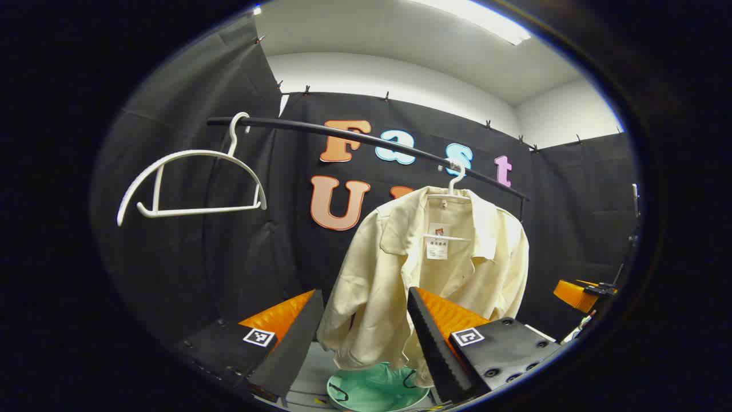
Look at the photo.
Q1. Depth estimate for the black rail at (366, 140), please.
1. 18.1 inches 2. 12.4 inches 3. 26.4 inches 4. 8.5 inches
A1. 2

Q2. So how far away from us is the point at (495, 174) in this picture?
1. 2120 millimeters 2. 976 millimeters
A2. 2

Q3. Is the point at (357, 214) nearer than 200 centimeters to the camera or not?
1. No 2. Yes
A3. 2

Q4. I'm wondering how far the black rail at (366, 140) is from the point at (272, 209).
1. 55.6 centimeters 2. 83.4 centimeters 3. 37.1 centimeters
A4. 2

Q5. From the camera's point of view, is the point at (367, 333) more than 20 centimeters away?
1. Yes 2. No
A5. 1

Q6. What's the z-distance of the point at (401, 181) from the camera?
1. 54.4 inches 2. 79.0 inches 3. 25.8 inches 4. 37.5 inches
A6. 4

